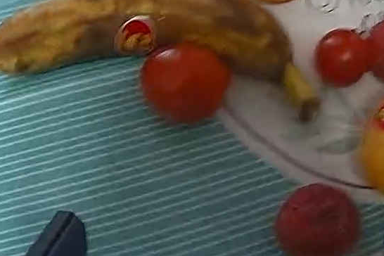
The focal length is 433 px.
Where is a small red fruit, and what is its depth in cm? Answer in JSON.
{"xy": [318, 223], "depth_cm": 15.2}
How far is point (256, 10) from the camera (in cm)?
18.9
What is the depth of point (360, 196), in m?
0.185
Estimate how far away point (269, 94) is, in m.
0.203
